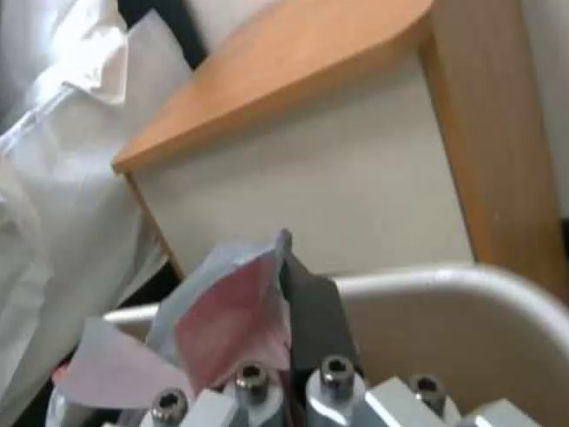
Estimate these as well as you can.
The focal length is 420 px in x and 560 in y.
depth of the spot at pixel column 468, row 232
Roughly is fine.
I'd say 35 cm.
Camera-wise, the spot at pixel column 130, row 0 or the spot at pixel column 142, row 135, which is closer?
The spot at pixel column 142, row 135.
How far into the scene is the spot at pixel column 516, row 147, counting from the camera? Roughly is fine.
Looks like 47 cm.
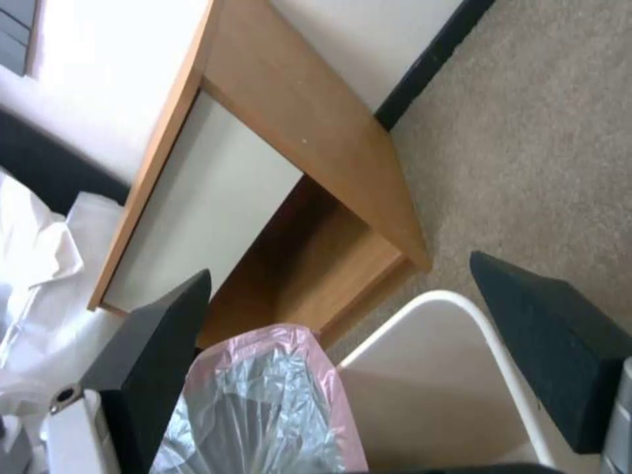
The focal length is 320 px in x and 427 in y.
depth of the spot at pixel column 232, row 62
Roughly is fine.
I'd say 40 cm.
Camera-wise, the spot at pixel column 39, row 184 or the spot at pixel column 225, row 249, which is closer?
The spot at pixel column 225, row 249.
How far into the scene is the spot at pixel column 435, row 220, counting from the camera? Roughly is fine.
Looks like 61 cm.
